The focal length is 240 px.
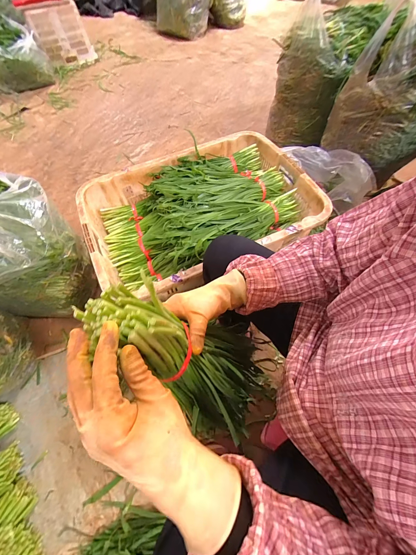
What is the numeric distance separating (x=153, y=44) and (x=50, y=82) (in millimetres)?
902

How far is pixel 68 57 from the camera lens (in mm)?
1835

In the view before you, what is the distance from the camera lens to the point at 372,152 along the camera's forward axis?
0.893 m

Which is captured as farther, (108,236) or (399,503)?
(108,236)

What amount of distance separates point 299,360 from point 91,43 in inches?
114.58

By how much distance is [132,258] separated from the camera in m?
0.744

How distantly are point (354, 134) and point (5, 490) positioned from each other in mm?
1551

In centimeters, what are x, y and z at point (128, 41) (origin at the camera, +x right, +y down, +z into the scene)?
(-70.1, -208.4, 202.7)

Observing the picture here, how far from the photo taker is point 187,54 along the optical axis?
1.875m

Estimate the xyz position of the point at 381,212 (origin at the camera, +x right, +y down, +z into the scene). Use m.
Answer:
(0.222, -0.084, 0.302)

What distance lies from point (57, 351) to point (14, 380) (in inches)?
5.26

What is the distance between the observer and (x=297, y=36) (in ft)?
2.998

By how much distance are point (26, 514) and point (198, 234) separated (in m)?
0.861

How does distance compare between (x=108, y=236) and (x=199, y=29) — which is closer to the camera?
(x=108, y=236)

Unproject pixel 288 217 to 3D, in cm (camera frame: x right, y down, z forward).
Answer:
(25.8, -19.2, 76.0)

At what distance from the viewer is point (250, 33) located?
1.974m

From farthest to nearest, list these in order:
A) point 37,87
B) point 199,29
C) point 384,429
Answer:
point 199,29, point 37,87, point 384,429

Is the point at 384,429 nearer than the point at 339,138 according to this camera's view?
Yes

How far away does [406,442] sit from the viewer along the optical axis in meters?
0.216

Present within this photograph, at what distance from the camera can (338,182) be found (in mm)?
1019

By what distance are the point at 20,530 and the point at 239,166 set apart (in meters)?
1.196

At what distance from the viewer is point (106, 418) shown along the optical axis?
0.186 metres

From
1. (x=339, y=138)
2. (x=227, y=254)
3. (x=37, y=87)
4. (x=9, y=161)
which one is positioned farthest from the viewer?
(x=37, y=87)
